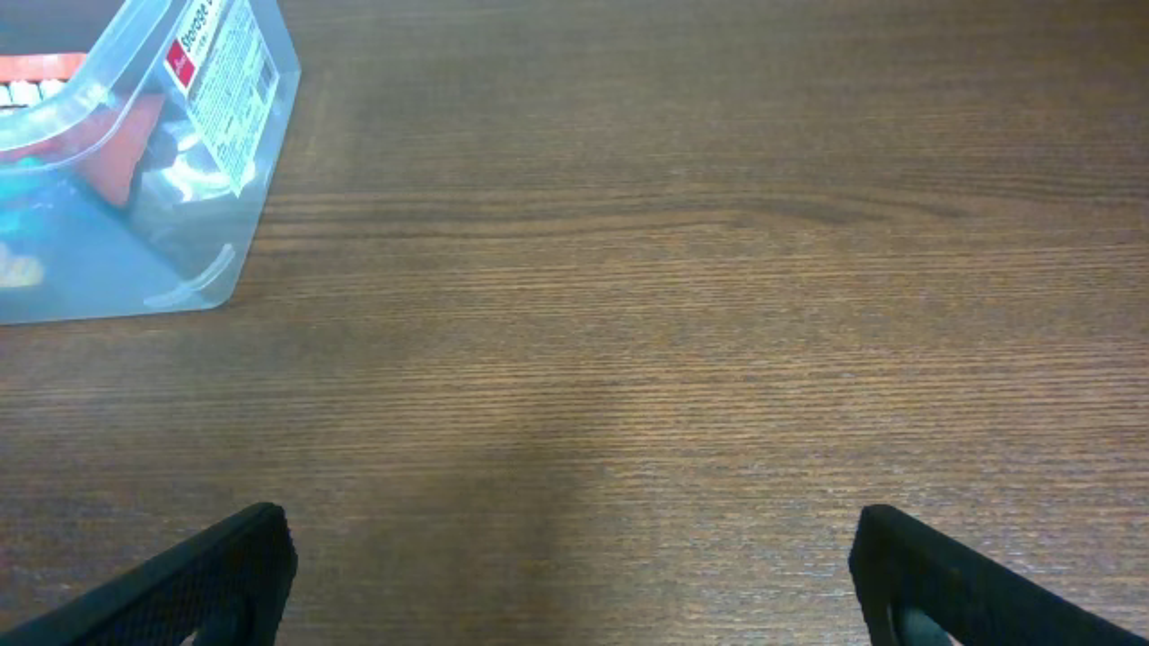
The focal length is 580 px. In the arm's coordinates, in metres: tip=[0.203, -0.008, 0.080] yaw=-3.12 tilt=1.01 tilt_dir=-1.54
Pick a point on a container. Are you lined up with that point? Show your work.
Container: pixel (140, 149)
Where the gripper would land if lowered straight down: (577, 611)
Gap right in the picture ≈ -0.143 m
Gap up in the picture ≈ 0.128 m
Picture right, in the arm's axes = (cos(yaw), sin(yaw)) = (cos(-3.12), sin(-3.12)) = (-1.000, -0.022)
Picture up, in the arm's axes = (-sin(yaw), cos(yaw)) = (0.022, -1.000)
Move = gap right · picture right + gap up · picture up = -0.143 · (-1.000, -0.022) + 0.128 · (0.022, -1.000) = (0.146, -0.125) m
Goal = tip + move = (0.203, -0.008) + (0.146, -0.125) = (0.349, -0.133) m
Distance to move = √(0.146² + (-0.125)²) = 0.192 m
Lined up (within 0.02 m)? 0.192 ≥ 0.02, so no
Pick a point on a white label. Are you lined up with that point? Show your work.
White label: pixel (234, 96)
Where the gripper would land if lowered straight down: (577, 611)
Gap right in the picture ≈ -0.142 m
Gap up in the picture ≈ 0.186 m
Picture right, in the arm's axes = (cos(yaw), sin(yaw)) = (cos(-3.12), sin(-3.12)) = (-1.000, -0.022)
Picture up, in the arm's axes = (-sin(yaw), cos(yaw)) = (0.022, -1.000)
Move = gap right · picture right + gap up · picture up = -0.142 · (-1.000, -0.022) + 0.186 · (0.022, -1.000) = (0.146, -0.183) m
Goal = tip + move = (0.203, -0.008) + (0.146, -0.183) = (0.349, -0.191) m
Distance to move = √(0.146² + (-0.183)²) = 0.234 m
Lined up (within 0.02 m)? 0.234 ≥ 0.02, so no
